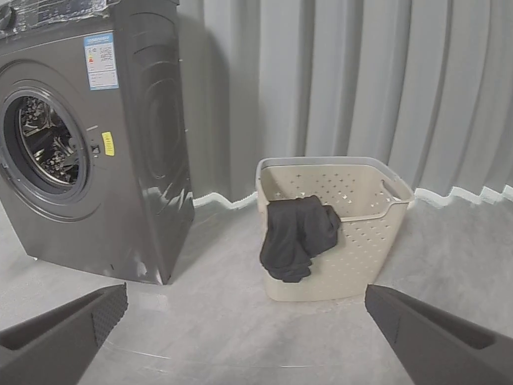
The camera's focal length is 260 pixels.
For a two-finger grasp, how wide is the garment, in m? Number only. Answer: 0.148
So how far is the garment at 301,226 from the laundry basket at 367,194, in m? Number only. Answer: 0.373
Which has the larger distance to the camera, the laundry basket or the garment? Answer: laundry basket
